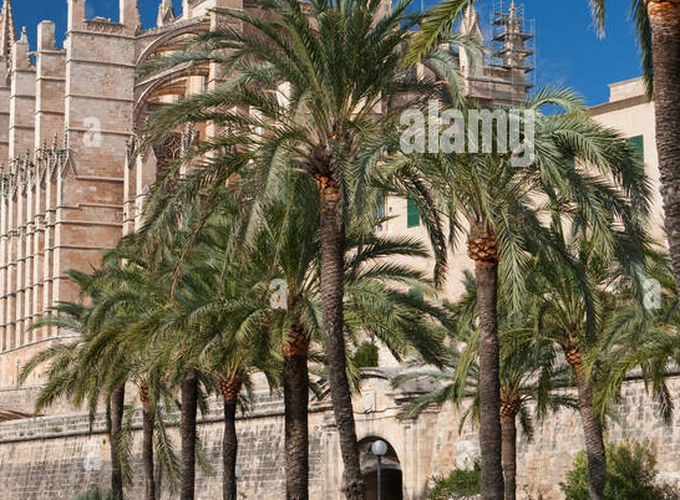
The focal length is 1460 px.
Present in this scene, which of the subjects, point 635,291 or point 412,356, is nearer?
point 635,291

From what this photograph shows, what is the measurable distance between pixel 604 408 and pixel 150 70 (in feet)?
35.7

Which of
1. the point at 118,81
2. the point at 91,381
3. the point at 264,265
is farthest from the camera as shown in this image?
the point at 118,81

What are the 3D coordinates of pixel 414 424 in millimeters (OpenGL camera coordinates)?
(1936, -4537, -37970)

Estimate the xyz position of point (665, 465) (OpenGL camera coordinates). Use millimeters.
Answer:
(7140, -4748, -31667)

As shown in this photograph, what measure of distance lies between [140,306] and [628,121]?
777 inches

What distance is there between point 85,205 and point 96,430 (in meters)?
22.5

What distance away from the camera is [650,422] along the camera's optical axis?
3239 centimetres

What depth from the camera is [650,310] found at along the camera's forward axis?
1650 centimetres

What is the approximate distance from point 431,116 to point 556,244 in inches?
88.2

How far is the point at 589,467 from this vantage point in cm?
2516

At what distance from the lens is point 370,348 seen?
38.5m

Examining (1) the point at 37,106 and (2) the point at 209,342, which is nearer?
(2) the point at 209,342

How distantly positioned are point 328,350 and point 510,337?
686cm

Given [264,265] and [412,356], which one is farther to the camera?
[412,356]

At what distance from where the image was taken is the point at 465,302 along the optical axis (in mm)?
28428

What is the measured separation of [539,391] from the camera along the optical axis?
2691cm

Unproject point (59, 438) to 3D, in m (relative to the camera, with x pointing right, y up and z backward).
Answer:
(-10.38, -6.99, -55.60)

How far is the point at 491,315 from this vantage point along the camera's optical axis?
57.2 ft

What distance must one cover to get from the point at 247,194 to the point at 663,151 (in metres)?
7.35

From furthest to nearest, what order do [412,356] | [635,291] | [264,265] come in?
[412,356] > [264,265] > [635,291]

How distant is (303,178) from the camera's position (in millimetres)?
20269

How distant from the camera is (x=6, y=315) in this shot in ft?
257
